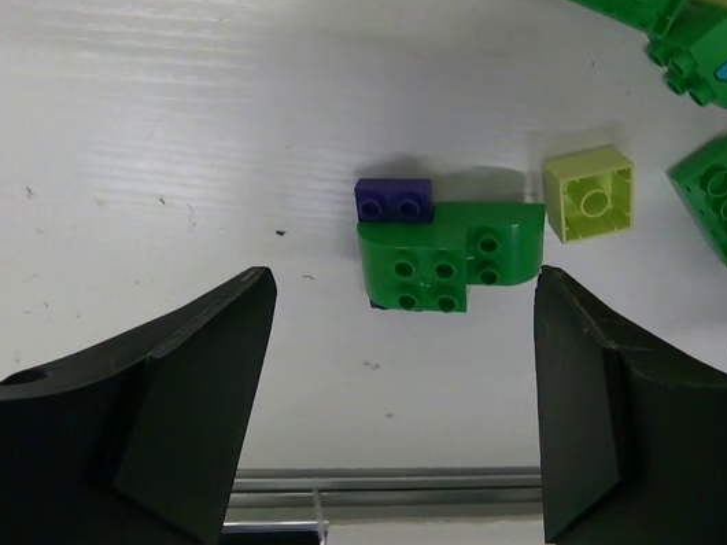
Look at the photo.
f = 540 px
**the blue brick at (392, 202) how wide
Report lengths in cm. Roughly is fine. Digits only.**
2

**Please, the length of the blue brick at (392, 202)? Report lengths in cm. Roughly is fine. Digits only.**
3

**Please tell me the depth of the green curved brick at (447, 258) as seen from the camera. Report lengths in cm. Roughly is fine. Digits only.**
21

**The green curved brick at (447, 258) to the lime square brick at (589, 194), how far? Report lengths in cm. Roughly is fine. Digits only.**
7

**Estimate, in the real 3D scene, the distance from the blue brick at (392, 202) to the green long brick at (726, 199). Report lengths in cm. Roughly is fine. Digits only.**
15

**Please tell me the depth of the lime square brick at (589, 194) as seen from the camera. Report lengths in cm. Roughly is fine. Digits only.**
22

